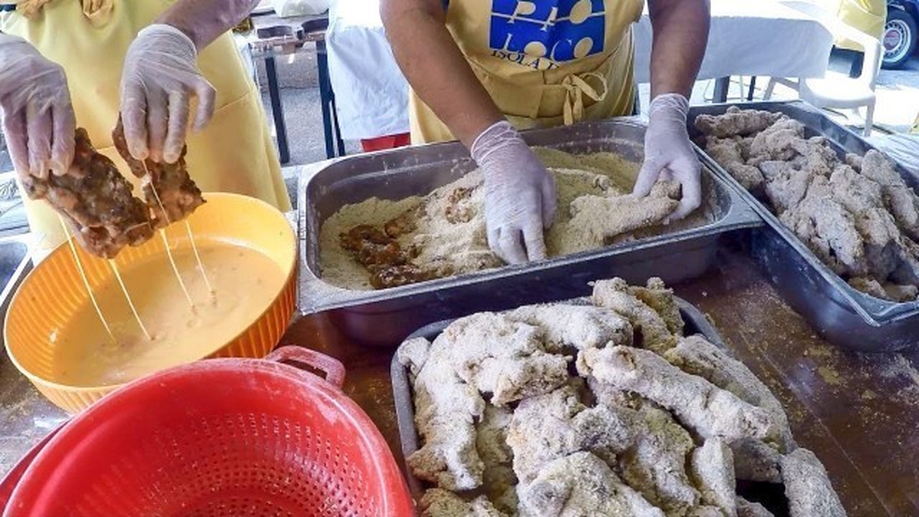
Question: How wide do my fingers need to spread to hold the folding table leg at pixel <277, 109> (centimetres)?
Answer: I'd estimate 3.4 centimetres.

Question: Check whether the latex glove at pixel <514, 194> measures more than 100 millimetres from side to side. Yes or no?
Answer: No.

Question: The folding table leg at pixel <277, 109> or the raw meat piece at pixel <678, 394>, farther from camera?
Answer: The folding table leg is deeper.

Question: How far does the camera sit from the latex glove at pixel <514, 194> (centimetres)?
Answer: The depth is 106.1 centimetres.

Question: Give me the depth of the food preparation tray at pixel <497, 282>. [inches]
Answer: It's 37.8 inches away.

